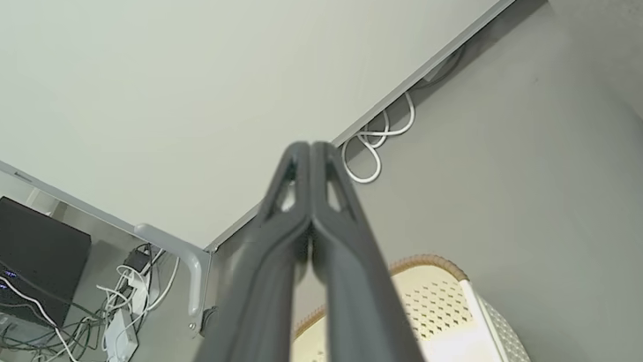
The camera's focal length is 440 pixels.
1. How far is point (607, 126) from me, looking through this camera?
Options: 1.235 m | 2.705 m | 0.257 m | 0.564 m
0.564 m
2. Please compute the straight-line distance between point (607, 126) and point (274, 43).
Options: 0.257 m | 0.509 m
0.509 m
3. So which is further, point (637, 61) or point (284, 88)?
Options: point (284, 88) | point (637, 61)
point (284, 88)
4. I want to know how far point (274, 43) is from the camera.
Options: 1.212 m | 0.714 m | 0.421 m
0.714 m
5. Which is the more distant of point (257, 16) and point (177, 349)?
Options: point (177, 349) | point (257, 16)
point (177, 349)
6. distance from point (284, 88) to point (637, 61)?
Options: 0.575 m | 5.780 m | 1.241 m | 2.678 m
0.575 m
7. At what distance from the camera does point (497, 49) appear?
Options: 0.777 m | 0.530 m
0.777 m
8. I'd like to know the distance between point (177, 349) and point (257, 16).
Options: 0.450 m | 0.243 m | 0.832 m
0.832 m
